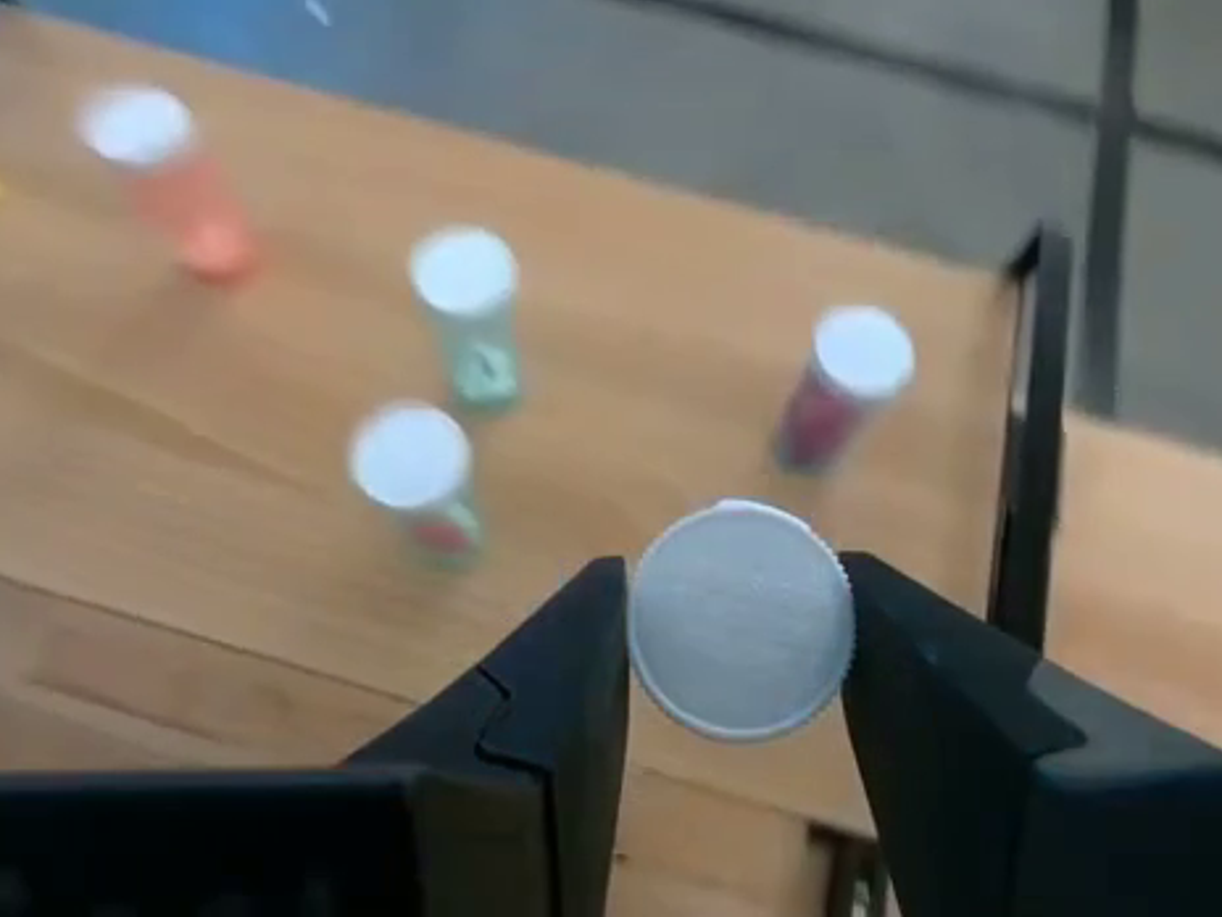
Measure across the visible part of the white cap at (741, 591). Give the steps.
Actual size ≈ 2.7 cm
Endpoints: (741, 499), (741, 741)
Size in the image = 741 − 499 = 242 px
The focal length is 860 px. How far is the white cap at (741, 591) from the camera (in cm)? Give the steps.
Depth = focal length × actual size / size in the image = 860 × 2.7 / 242 = 9.6 cm
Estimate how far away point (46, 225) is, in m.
0.287
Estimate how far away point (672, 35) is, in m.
1.735
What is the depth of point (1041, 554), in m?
0.229
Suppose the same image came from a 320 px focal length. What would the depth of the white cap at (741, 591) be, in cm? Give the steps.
Depth = focal length × actual size / size in the image = 320 × 2.7 / 242 = 3.6 cm
